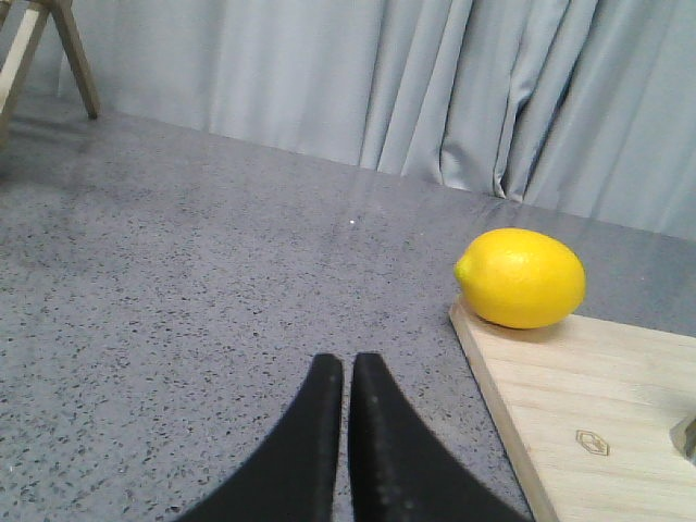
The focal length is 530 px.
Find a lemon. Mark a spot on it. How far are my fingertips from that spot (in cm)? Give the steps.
Where the fingertips would meet: pixel (346, 391), depth: about 11.6 cm
Lemon: pixel (520, 277), depth: about 32.7 cm
Forward = object depth - fingertip depth = 32.7 - 11.6 = 21.1 cm
Right of the fingertips: about 10.5 cm
Down from the fingertips: about -0.9 cm
Total distance = sqrt(forward^2 + right^2 + down^2) = sqrt(21.1^2 + 10.5^2 + (-0.9)^2) = 23.6 cm
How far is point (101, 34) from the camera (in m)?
0.618
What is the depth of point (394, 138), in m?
0.691
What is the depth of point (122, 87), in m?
0.649
